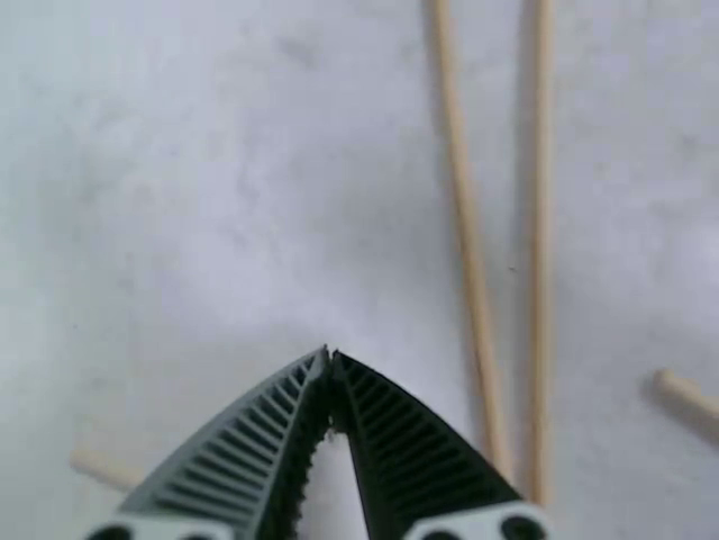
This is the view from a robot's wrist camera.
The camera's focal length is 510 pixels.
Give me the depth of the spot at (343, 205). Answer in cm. Around 14.6 cm.
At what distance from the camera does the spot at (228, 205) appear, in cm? Around 15.1 cm.
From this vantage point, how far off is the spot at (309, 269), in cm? Around 14.4 cm.
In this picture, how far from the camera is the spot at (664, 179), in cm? Around 13.5 cm.
